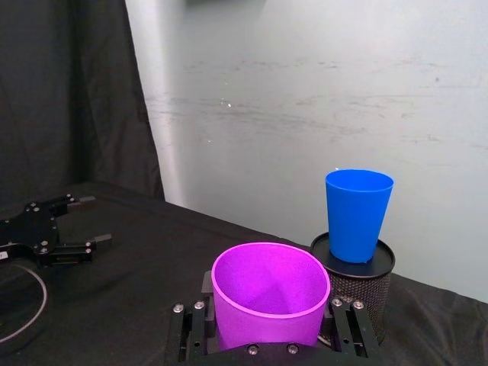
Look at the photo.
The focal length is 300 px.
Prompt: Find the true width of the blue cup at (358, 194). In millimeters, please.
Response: 50 millimeters

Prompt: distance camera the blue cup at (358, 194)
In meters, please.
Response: 0.262 meters

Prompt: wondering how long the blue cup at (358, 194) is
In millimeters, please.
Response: 96 millimeters

